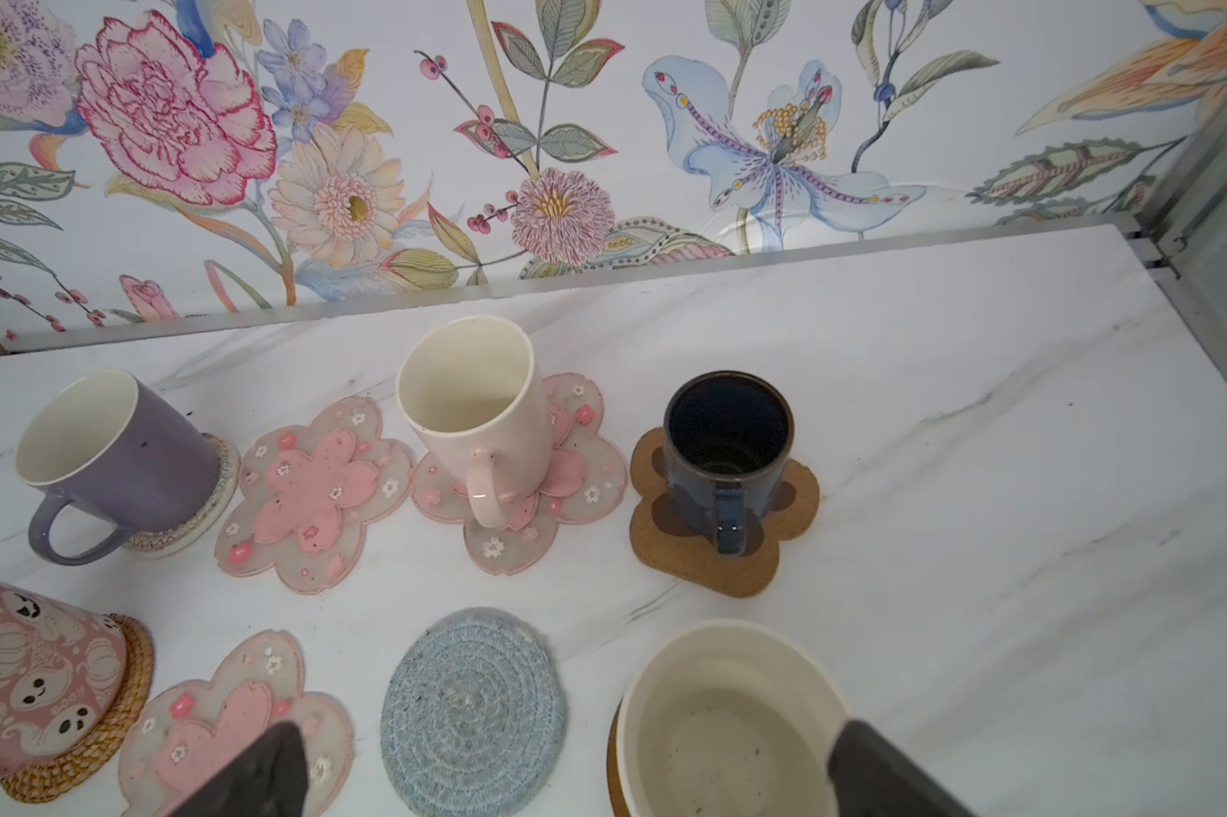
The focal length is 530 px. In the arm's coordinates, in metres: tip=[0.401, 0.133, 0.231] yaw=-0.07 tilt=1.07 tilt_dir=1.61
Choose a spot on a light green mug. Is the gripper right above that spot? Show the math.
Light green mug: pixel (733, 710)
Spot straight below the gripper: (616, 788)
Error right in the image ≈ 0.052 m
Error up in the image ≈ 0.035 m
Image right, in the arm's axes = (cos(yaw), sin(yaw)) = (cos(-0.07), sin(-0.07)) = (0.998, -0.070)
Image up, in the arm's axes = (-sin(yaw), cos(yaw)) = (0.070, 0.998)
Move = error right × image right + error up × image up = 0.052 × (0.998, -0.070) + 0.035 × (0.070, 0.998) = (0.054, 0.031) m
Goal = tip + move = (0.401, 0.133) + (0.054, 0.031) = (0.455, 0.164) m
Distance to move = √(0.054² + 0.031²) = 0.062 m
Lined up (within 0.02 m)? 0.062 ≥ 0.02, so no
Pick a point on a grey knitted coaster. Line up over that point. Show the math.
Grey knitted coaster: pixel (474, 710)
Spot straight below the gripper: (616, 788)
Error right in the image ≈ -0.089 m
Error up in the image ≈ 0.042 m
Image right, in the arm's axes = (cos(yaw), sin(yaw)) = (cos(-0.07), sin(-0.07)) = (0.998, -0.070)
Image up, in the arm's axes = (-sin(yaw), cos(yaw)) = (0.070, 0.998)
Move = error right × image right + error up × image up = -0.089 × (0.998, -0.070) + 0.042 × (0.070, 0.998) = (-0.086, 0.048) m
Goal = tip + move = (0.401, 0.133) + (-0.086, 0.048) = (0.315, 0.181) m
Distance to move = √((-0.086)² + 0.048²) = 0.098 m
Lined up before moving (within 0.02 m)? 0.098 ≥ 0.02, so no
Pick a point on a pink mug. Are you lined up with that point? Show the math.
Pink mug: pixel (463, 393)
Spot straight below the gripper: (616, 788)
Error right in the image ≈ -0.089 m
Error up in the image ≈ 0.206 m
Image right, in the arm's axes = (cos(yaw), sin(yaw)) = (cos(-0.07), sin(-0.07)) = (0.998, -0.070)
Image up, in the arm's axes = (-sin(yaw), cos(yaw)) = (0.070, 0.998)
Move = error right × image right + error up × image up = -0.089 × (0.998, -0.070) + 0.206 × (0.070, 0.998) = (-0.074, 0.212) m
Goal = tip + move = (0.401, 0.133) + (-0.074, 0.212) = (0.327, 0.345) m
Distance to move = √((-0.074)² + 0.212²) = 0.225 m
Lined up (within 0.02 m)? 0.225 ≥ 0.02, so no
